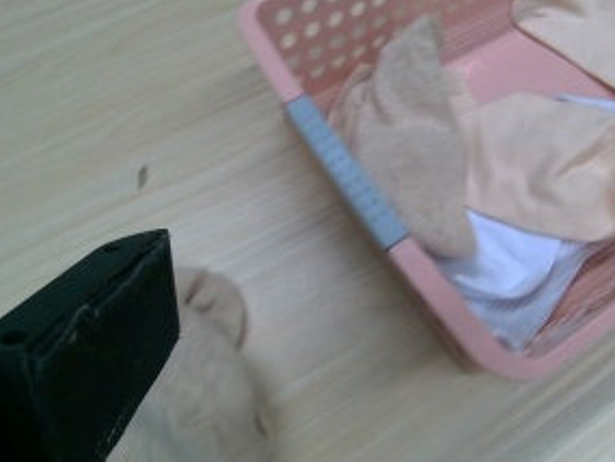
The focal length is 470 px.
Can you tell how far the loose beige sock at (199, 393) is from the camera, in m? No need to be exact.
0.22 m

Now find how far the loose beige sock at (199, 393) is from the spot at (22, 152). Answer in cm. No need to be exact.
20 cm

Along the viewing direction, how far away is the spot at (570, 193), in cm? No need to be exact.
23 cm

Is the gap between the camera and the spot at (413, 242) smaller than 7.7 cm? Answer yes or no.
No

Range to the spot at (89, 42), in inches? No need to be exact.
14 in

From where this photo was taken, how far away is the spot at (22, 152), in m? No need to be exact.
0.31 m

